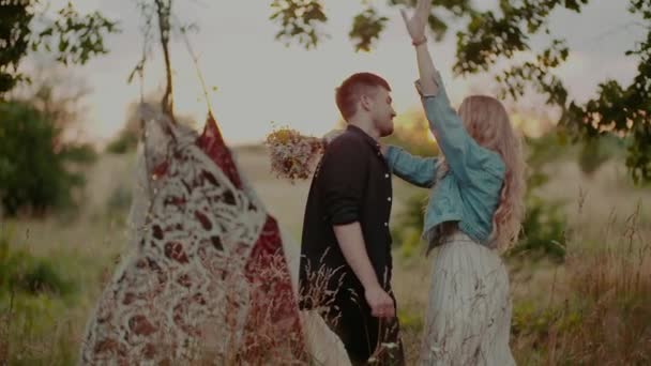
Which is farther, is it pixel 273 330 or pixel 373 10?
pixel 373 10

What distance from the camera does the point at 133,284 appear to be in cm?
621

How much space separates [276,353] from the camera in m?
4.72

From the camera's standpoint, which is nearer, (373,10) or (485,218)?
(485,218)

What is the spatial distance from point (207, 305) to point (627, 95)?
277cm

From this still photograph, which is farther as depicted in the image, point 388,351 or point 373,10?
point 373,10

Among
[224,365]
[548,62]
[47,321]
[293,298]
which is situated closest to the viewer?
[224,365]

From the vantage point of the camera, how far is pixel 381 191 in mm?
4965

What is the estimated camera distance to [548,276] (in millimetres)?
12867

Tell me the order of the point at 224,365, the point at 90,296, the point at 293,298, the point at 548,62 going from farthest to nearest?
the point at 90,296 → the point at 548,62 → the point at 293,298 → the point at 224,365

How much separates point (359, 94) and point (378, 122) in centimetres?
15

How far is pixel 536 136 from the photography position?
1476cm

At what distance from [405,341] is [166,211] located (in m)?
1.58

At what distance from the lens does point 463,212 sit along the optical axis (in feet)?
16.1

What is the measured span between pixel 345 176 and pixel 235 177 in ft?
5.71

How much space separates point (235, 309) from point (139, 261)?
5.30 feet

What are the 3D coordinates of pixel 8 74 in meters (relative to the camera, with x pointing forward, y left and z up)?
(6.74, 1.95, 0.67)

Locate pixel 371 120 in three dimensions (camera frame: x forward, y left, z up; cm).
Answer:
(501, -21, 29)

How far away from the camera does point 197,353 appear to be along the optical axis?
16.3 feet

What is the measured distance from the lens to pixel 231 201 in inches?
254

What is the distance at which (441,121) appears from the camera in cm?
479

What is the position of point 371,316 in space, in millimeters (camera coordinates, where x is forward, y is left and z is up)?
(4930, -204, -598)

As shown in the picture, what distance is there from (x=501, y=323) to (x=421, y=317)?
3476 millimetres
